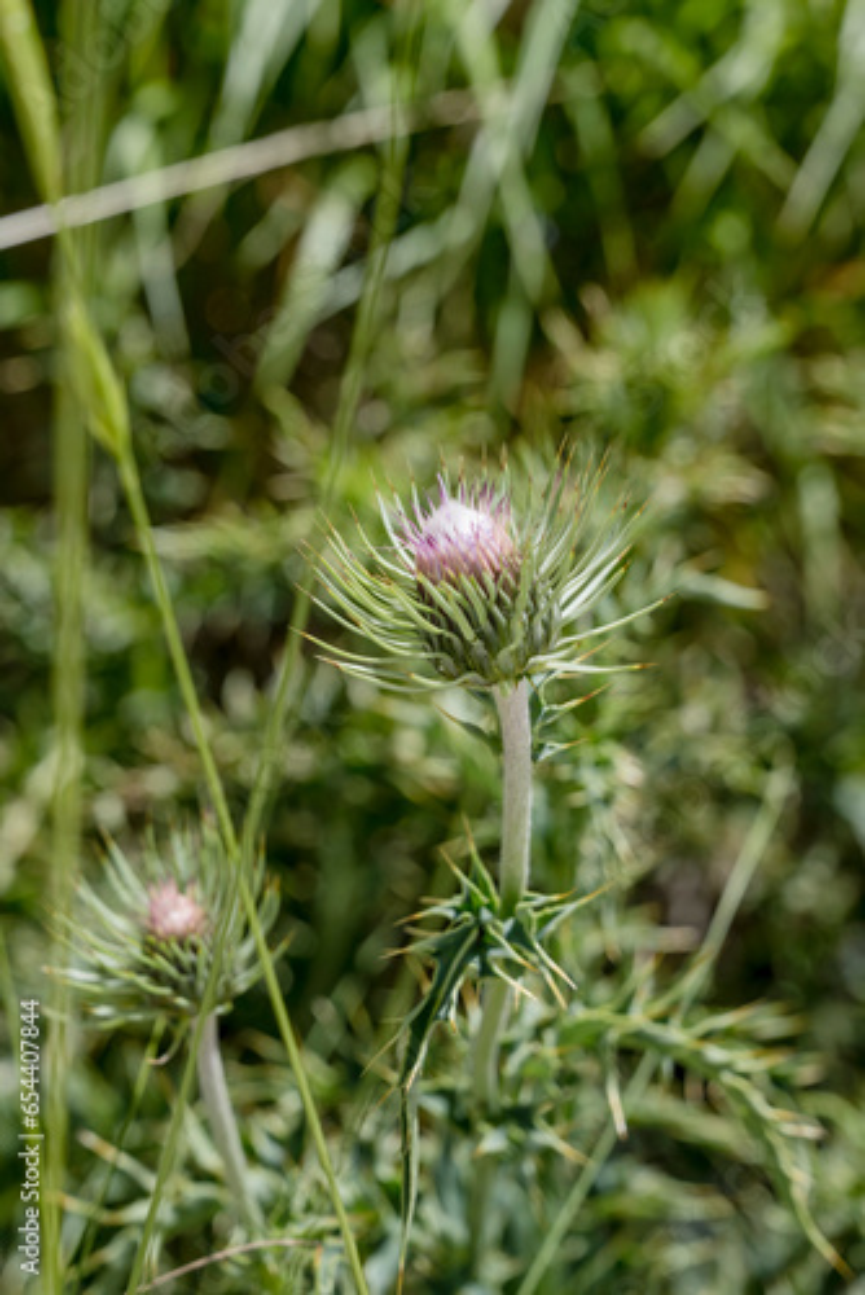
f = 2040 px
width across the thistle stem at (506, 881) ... 0.5 cm
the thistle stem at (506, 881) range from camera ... 38.0 cm
